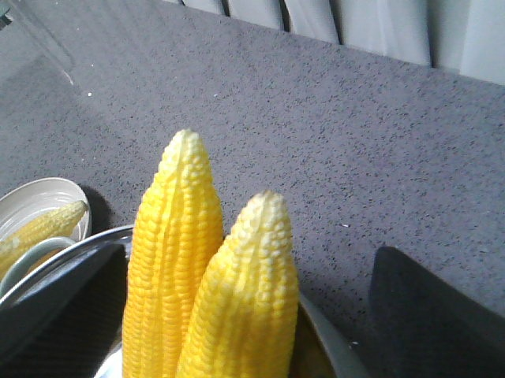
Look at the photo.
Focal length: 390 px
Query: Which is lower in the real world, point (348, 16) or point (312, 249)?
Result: point (312, 249)
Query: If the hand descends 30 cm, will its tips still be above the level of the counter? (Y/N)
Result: N
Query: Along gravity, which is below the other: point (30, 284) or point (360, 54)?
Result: point (360, 54)
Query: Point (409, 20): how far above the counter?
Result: 5.7 cm
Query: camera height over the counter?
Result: 30.6 cm
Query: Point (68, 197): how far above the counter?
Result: 1.6 cm
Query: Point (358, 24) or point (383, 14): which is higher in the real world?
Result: point (383, 14)
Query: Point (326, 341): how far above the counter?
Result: 13.3 cm
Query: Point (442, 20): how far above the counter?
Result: 5.6 cm
